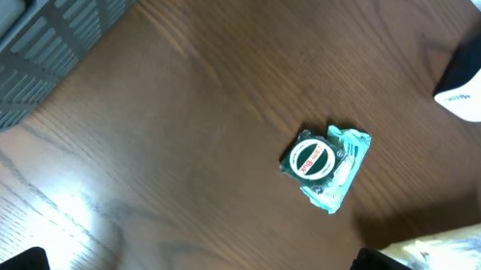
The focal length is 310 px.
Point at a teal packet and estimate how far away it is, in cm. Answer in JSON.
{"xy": [322, 161], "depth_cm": 41.0}
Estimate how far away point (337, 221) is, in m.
0.467
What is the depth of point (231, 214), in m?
0.433
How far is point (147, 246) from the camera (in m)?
0.415
